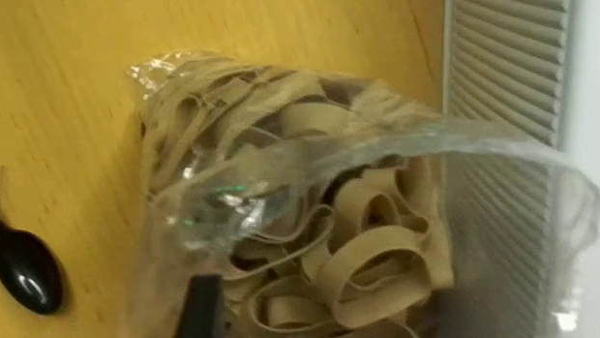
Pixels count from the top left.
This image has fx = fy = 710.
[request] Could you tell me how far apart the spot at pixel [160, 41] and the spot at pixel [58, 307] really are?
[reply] approximately 0.180 m
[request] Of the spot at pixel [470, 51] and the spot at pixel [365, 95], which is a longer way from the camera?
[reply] the spot at pixel [470, 51]
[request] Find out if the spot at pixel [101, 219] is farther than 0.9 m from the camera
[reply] no
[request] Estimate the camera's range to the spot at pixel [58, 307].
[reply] approximately 0.443 m
